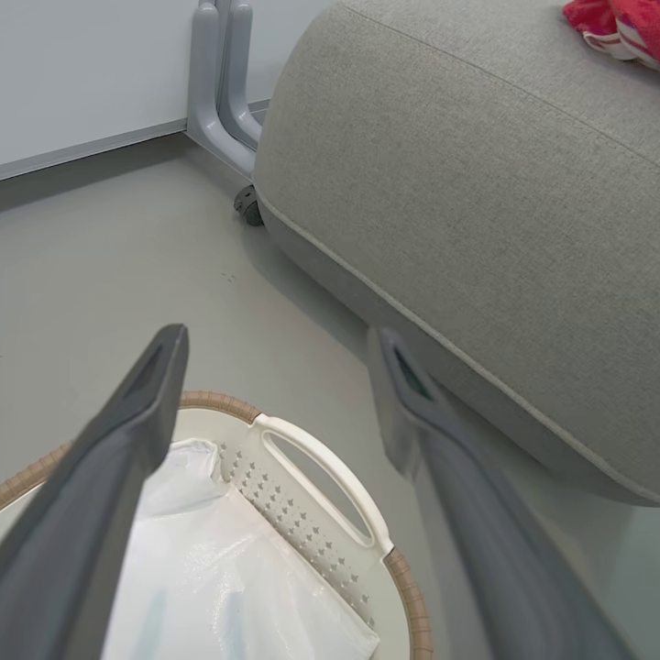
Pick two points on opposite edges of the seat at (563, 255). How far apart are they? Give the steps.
Real size ≈ 33.3 cm
Edge pixels: (501, 429), (631, 66)
Apparent size = sqrt((631 - 501)^2 + (429 - 66)^2) = 386 px
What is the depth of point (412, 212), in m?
0.394
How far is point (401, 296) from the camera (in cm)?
44.5
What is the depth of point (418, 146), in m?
0.370
